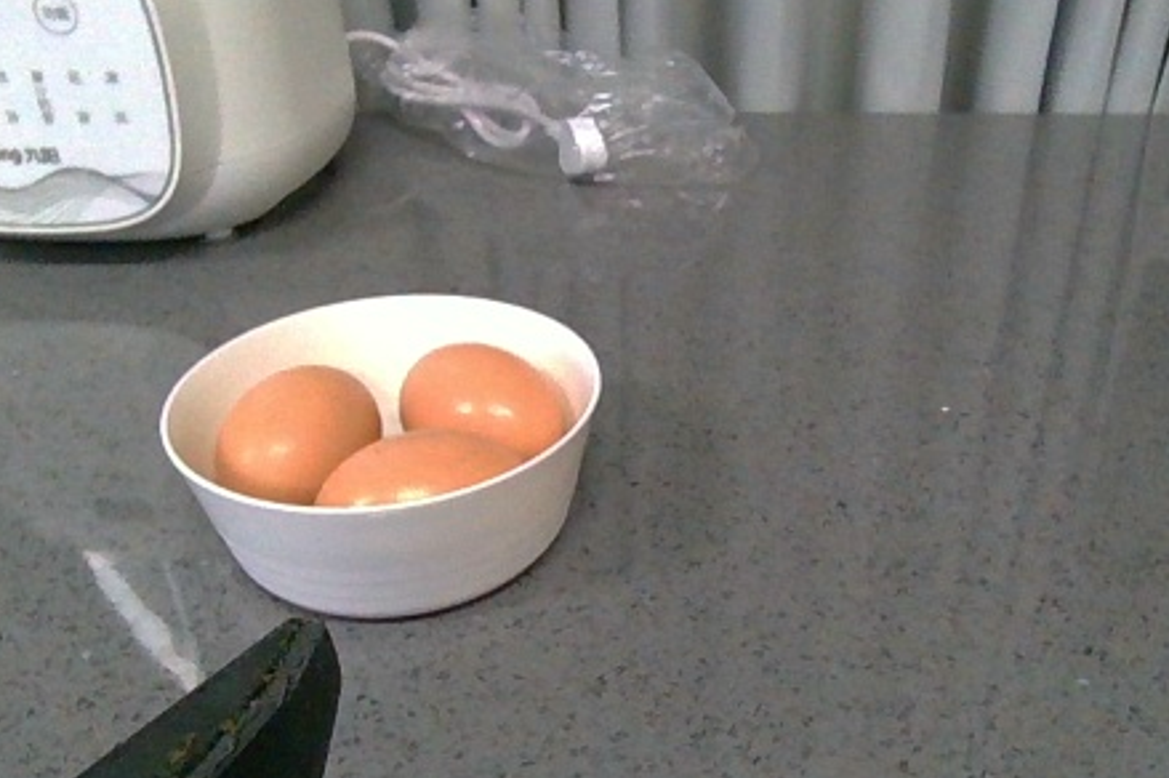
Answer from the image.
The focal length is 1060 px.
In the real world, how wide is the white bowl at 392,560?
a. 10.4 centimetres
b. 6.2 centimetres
a
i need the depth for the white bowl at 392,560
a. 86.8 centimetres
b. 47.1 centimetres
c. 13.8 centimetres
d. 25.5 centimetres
d
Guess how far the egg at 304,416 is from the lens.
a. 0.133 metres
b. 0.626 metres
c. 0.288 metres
c
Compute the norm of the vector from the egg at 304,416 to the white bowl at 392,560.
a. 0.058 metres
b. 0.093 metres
a
